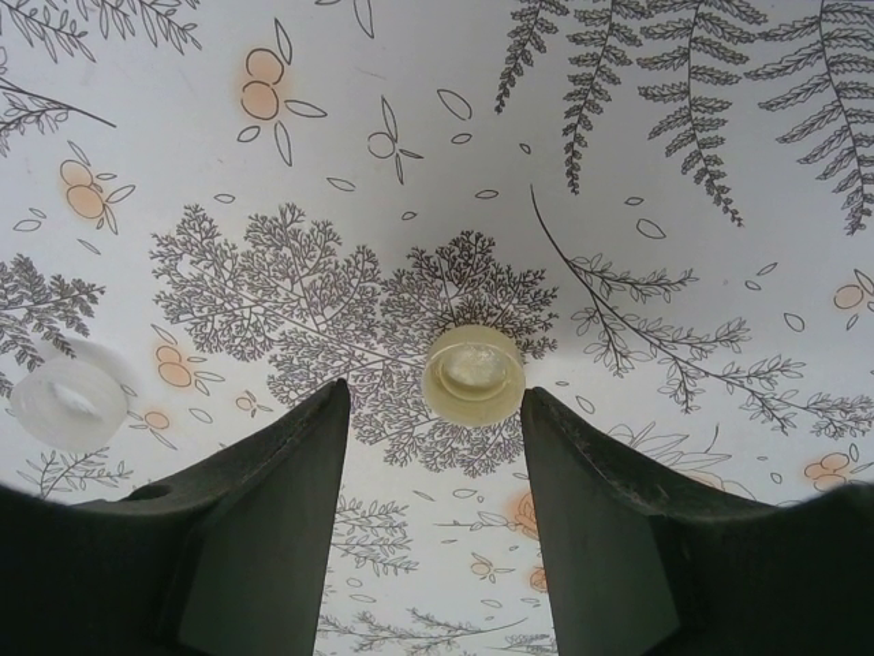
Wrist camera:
Q: If the picture were gradually cropped from its right side, which of the yellowish cap at column 474, row 376 or the white cap at column 68, row 403 would survive longer?
A: the white cap
Q: From which side of the photo should a sideways-moving cover start so that the yellowish cap at column 474, row 376 stays visible longer than the white cap at column 68, row 403, left or right?
A: left
